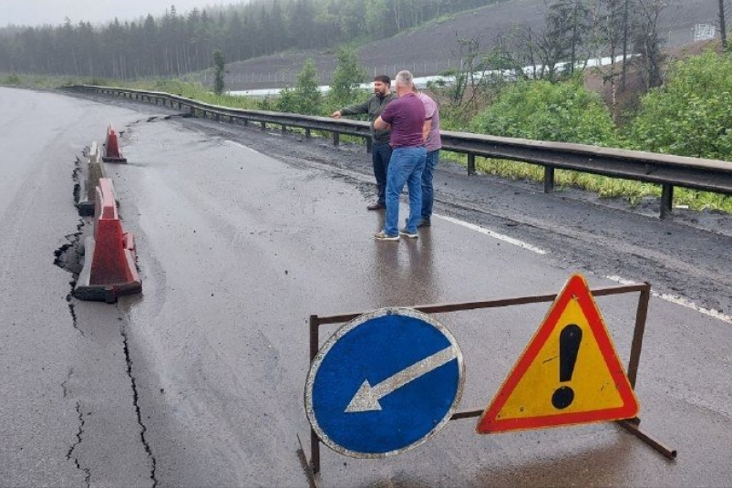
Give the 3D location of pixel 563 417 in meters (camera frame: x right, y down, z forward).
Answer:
(1.08, 0.95, 3.93)

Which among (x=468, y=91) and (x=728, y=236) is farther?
(x=468, y=91)

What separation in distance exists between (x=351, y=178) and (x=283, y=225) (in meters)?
3.53

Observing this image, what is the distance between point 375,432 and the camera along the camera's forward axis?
3.56 metres

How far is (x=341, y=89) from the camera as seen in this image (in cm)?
5372

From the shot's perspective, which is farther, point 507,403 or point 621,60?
point 621,60

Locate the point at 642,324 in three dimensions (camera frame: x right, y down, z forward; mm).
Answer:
(1600, 465, 4148)

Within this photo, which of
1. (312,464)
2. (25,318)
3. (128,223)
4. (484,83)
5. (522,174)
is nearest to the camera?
(312,464)

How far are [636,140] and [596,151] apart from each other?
16526 mm

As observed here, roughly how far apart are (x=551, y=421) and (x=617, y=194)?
6.77 m

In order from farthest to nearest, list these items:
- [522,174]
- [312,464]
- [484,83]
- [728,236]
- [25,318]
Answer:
[484,83], [522,174], [728,236], [25,318], [312,464]

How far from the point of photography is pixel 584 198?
10.1 metres

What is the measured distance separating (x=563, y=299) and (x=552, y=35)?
67.7 meters

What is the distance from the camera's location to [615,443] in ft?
13.2

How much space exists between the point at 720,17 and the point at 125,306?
72002mm

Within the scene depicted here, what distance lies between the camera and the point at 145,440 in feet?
13.2

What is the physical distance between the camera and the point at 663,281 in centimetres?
641

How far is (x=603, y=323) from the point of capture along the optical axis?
3.82 metres

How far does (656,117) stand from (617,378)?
27.0m

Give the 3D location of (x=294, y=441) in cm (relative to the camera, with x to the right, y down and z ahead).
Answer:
(-40, 111, 405)

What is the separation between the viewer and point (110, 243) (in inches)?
253

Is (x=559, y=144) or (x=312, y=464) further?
(x=559, y=144)

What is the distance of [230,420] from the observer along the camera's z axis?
4258 millimetres
